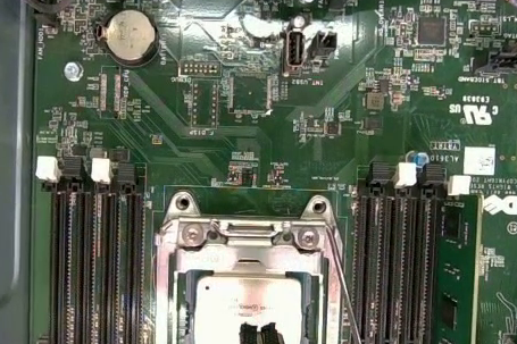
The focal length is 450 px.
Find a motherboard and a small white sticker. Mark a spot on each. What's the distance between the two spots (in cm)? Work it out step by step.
Motherboard: at (259, 136), depth ≈ 18.8 cm
Small white sticker: at (480, 159), depth ≈ 18.9 cm
Gap across the image ≈ 9.4 cm
Depth gap = 18.9 - 18.8 = 0.1 cm
Straight-line distance = √(gap across the image² + depth gap²) = √(9.4² + 0.1²) = 9.4 cm
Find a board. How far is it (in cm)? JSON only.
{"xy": [211, 122], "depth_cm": 18.8}
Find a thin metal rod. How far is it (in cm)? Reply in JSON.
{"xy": [331, 235], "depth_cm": 18.2}
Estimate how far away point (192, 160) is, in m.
0.19
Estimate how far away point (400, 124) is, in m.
0.19
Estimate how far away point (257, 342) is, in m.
0.15
